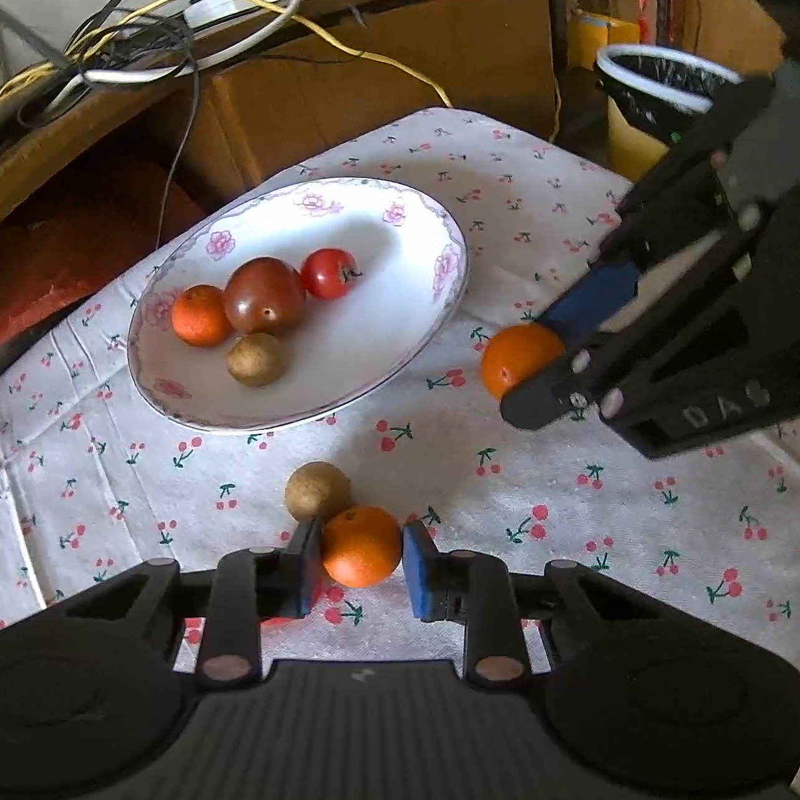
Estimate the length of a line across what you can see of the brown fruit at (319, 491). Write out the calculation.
True size ≈ 2.6 cm
Edge pixels: (284, 491), (351, 491)
Apparent size = 351 - 284 = 67 px
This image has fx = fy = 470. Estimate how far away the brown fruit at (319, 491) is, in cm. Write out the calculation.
Depth = focal length × true size / apparent size = 470 × 2.6 / 67 = 18.2 cm
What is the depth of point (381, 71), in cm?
31.0
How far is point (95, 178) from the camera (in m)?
0.36
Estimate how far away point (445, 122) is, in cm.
32.4
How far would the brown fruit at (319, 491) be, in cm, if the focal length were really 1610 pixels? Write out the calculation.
Depth = focal length × true size / apparent size = 1610 × 2.6 / 67 = 62.5 cm
